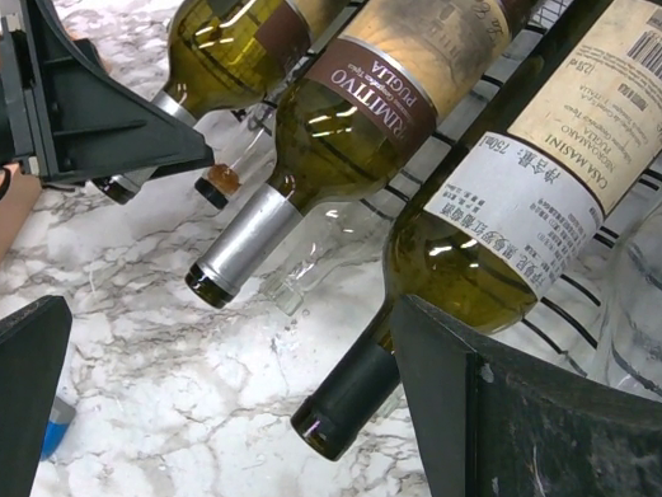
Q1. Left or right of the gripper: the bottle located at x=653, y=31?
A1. right

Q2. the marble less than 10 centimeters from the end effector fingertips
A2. no

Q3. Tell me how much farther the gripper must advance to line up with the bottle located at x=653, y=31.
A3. 12.8 centimeters

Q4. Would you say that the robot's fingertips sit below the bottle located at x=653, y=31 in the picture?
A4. yes

